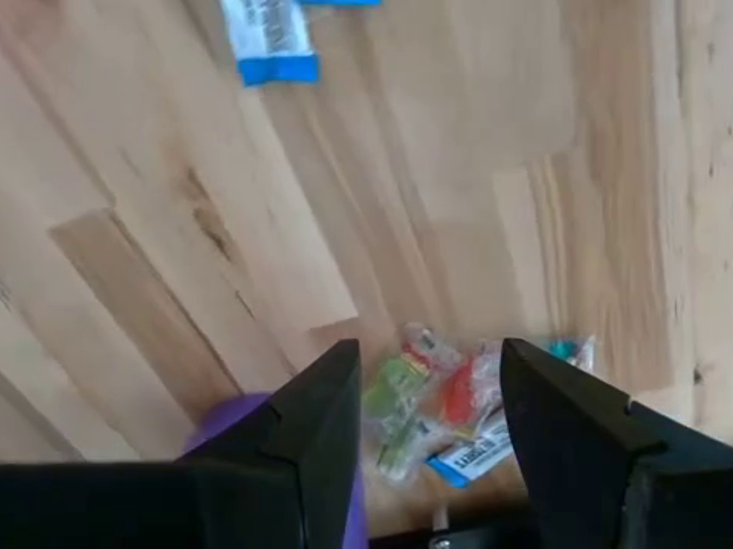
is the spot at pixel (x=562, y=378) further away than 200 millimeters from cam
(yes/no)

no

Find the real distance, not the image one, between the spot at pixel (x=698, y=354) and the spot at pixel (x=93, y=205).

approximately 344 millimeters

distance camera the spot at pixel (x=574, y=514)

approximately 72 millimeters

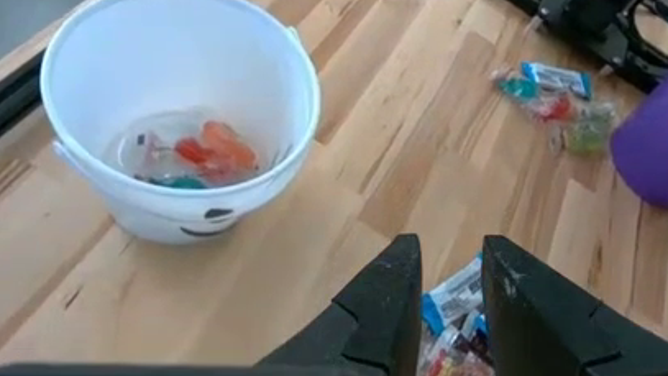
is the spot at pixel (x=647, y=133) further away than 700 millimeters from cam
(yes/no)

no

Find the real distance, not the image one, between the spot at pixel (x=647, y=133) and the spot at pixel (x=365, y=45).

approximately 301 millimeters

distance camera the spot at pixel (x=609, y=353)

approximately 59 millimeters

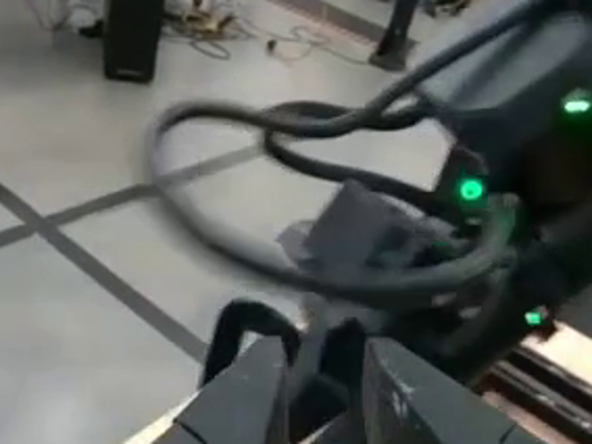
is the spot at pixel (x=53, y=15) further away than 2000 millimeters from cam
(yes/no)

yes

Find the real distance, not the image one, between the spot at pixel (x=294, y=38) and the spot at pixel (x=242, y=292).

approximately 2871 millimeters

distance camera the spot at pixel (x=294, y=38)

approximately 4633 millimeters

